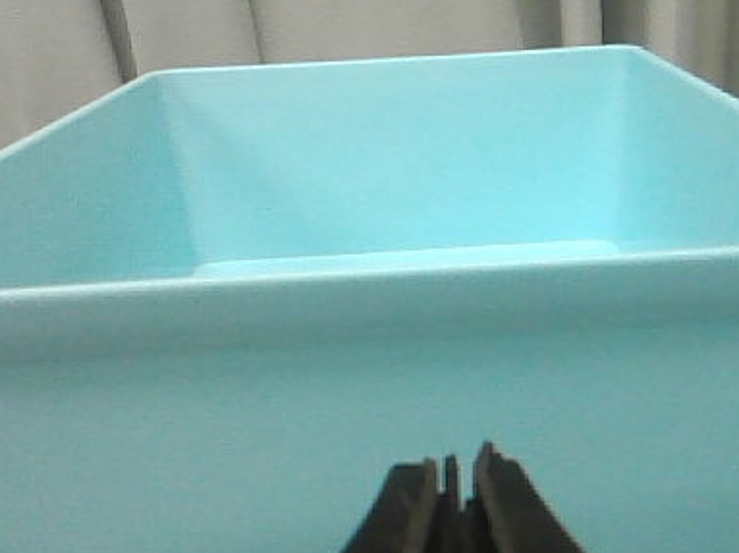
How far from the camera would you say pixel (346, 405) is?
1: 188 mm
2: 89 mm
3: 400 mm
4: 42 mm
1
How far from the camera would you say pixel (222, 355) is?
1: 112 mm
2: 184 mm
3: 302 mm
2
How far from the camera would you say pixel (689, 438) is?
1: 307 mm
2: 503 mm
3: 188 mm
3
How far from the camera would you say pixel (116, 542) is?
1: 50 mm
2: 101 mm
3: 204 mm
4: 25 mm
3
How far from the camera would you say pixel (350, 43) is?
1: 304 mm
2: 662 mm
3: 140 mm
2
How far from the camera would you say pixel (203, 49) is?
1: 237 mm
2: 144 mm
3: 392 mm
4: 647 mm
4
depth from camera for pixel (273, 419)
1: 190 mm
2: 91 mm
1
